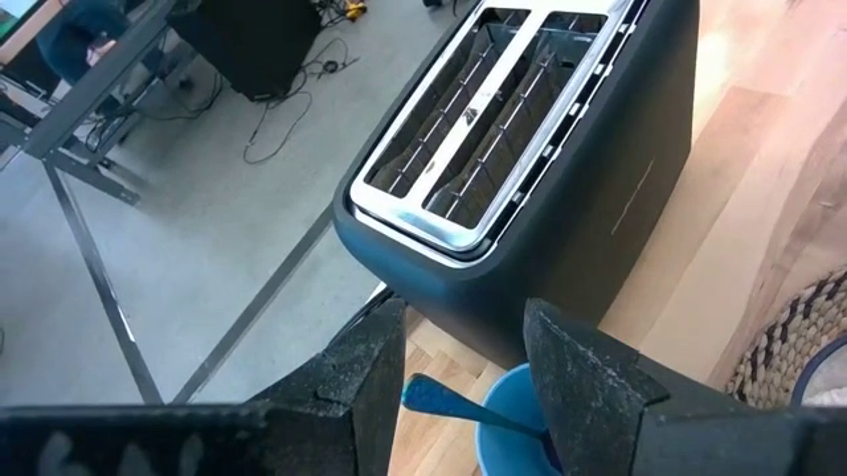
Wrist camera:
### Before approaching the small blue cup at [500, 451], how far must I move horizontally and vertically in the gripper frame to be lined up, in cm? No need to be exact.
Right 3 cm, down 13 cm

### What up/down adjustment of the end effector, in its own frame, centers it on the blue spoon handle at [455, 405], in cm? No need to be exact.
Down 10 cm

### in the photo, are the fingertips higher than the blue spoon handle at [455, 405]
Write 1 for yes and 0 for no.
1

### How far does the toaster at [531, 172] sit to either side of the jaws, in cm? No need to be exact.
Right 4 cm

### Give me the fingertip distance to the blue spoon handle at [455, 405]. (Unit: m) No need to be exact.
0.13 m

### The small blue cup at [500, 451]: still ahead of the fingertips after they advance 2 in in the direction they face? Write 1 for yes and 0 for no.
1

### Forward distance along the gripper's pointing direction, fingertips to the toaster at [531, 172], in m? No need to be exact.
0.10 m

